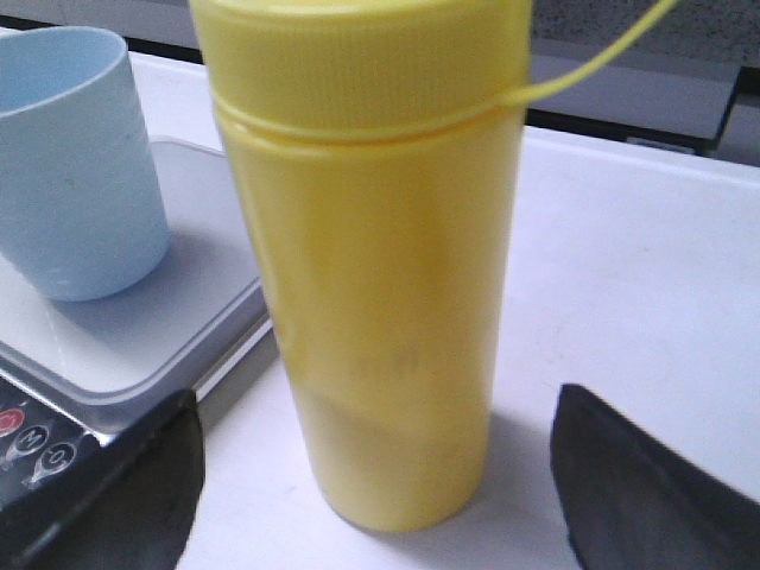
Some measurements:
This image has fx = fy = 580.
Is the cup most distant from the right or left edge of the photo? Right.
From the wrist camera's view, if the gripper slides right, is it moving toward or away from the cup? Away from.
